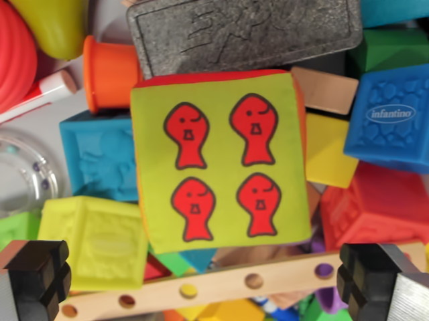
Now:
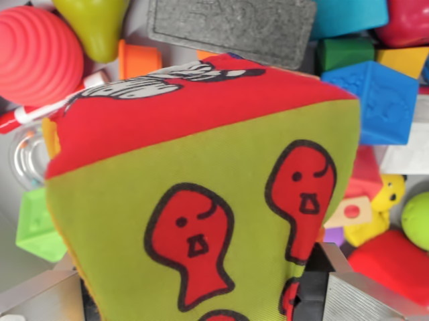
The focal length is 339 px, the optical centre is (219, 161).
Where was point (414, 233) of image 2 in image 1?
out of view
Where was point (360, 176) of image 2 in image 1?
[410, 216]
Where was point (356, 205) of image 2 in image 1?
[403, 253]
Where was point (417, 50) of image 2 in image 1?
out of view
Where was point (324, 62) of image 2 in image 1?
[363, 61]
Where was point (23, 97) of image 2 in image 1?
out of view
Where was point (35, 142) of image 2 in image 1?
out of view
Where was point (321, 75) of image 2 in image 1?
[359, 77]
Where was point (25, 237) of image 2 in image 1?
out of view
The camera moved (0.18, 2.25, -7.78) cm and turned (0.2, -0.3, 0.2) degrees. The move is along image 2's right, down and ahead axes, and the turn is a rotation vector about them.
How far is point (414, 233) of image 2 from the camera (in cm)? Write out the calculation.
Match in image 1: out of view, so can't triangulate
Depth by eye ≈ 34.2 cm
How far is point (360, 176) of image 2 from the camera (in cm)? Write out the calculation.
Match in image 1: (410, 216)
Lens distortion: small
With the camera's turn undone = (410, 216) rotated by (-0.2, 0.3, -0.2) degrees = (413, 217)
Shift in x = 413 − 360 = 53 px
Pixels from centre = 413 − 219 = 194 px
Depth = (focal length × move right − pixels from centre × move ahead) / shift = (339 × 0.18 − 194 × (-7.78)) / 53 = (61.02 − (-1509.32)) / 53 = 1570.34 / 53 = 29.6 cm
